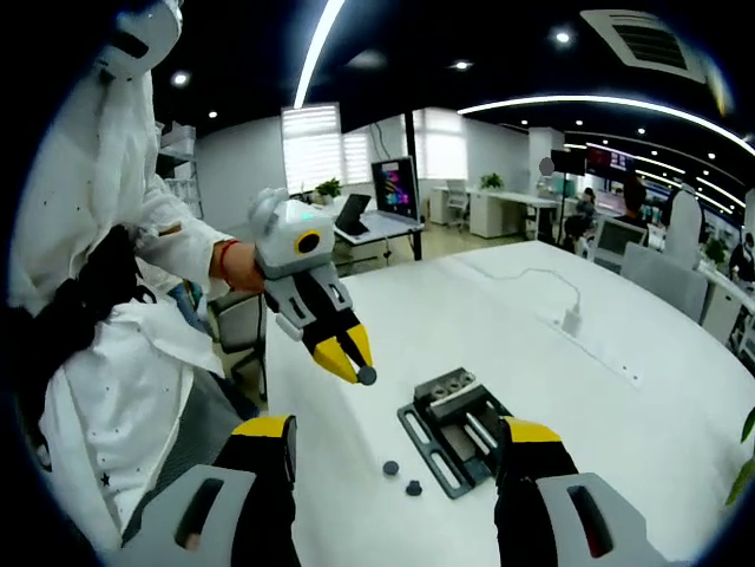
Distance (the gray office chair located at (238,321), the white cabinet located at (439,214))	400.6 centimetres
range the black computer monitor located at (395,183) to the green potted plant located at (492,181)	349.1 centimetres
